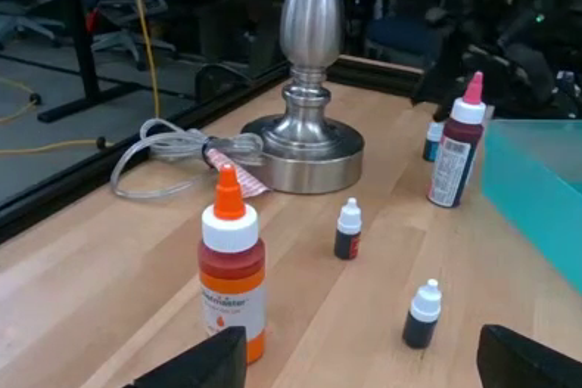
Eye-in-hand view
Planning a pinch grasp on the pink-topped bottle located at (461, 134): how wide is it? 3.2 cm
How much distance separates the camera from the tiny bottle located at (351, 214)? 35.8 cm
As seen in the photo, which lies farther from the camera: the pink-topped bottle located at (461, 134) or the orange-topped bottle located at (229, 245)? the pink-topped bottle
